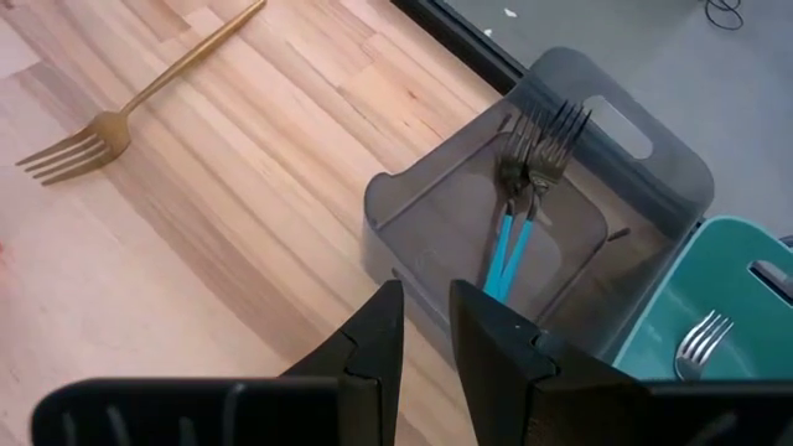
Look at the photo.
If the metal-tined fork at <706, 335> is going to bump into the gold fork at <97, 144> by moving sideways, it has to move which way in the picture, right or left? left
If the picture loses rows of pixels from its bottom, does the metal-tined fork at <706, 335> outlast the gold fork at <97, 144>? no
If I tell someone standing where the camera is to look right of the gold fork at <97, 144> to find the metal-tined fork at <706, 335>, is that correct advice? yes
To blur out the part of the teal bin at <711, 280> for privacy, which half of the image should I blur, right or left? right
If you pan a magnifier downward starting at the photo's top edge, which of the metal-tined fork at <706, 335> or the gold fork at <97, 144> does it pass over first? the gold fork
